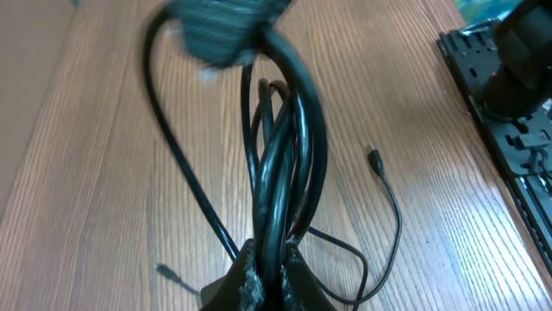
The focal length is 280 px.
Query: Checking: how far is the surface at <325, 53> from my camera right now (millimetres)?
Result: 488mm
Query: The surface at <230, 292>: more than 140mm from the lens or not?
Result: no
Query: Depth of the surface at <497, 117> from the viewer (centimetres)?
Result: 35cm
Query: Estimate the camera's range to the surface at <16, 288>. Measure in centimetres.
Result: 39cm
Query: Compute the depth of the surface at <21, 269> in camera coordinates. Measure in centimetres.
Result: 41cm
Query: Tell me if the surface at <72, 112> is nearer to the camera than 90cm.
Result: yes
